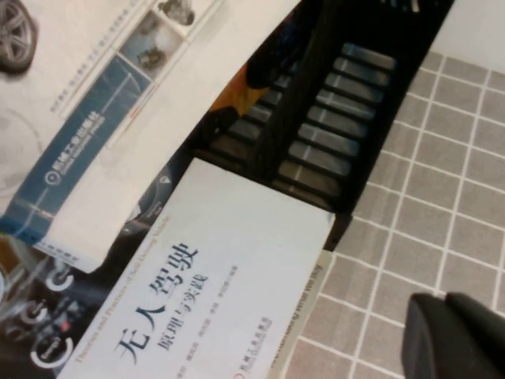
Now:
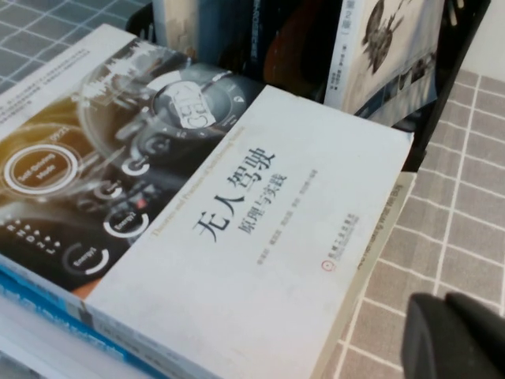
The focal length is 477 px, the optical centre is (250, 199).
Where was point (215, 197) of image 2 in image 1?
[137, 309]
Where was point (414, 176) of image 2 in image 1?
[335, 256]
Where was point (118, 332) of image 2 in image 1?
out of view
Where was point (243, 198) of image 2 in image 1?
[164, 308]
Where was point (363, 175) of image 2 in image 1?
[282, 267]
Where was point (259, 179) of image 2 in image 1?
[180, 282]
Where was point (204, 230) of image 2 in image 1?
[125, 352]
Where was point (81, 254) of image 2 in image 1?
out of view
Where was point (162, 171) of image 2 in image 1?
[86, 283]
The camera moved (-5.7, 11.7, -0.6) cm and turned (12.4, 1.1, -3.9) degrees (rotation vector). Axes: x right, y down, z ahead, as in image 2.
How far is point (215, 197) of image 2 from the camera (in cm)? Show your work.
In image 1: (137, 309)
Lens distortion: small
With the camera's turn undone = (137, 309) rotated by (-12.4, -1.1, 3.9) degrees = (107, 417)
Shift in y = 417 - 197 = 220 px
Pixels from centre = 417 - 199 = 218 px
Depth = (focal length · move down - pixels from centre · move ahead) / shift = (477 · 11.7 - 218 · (-0.6)) / 220 = (5580.9 - (-130.8)) / 220 = 5711.7 / 220 = 26.0 cm
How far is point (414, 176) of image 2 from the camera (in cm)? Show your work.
In image 1: (335, 256)
Lens distortion: small
With the camera's turn undone = (335, 256) rotated by (-12.4, -1.1, 3.9) degrees = (322, 371)
Shift in y = 371 - 176 = 195 px
Pixels from centre = 371 - 199 = 172 px
Depth = (focal length · move down - pixels from centre · move ahead) / shift = (477 · 11.7 - 172 · (-0.6)) / 195 = (5580.9 - (-103.2)) / 195 = 5684.1 / 195 = 29.1 cm
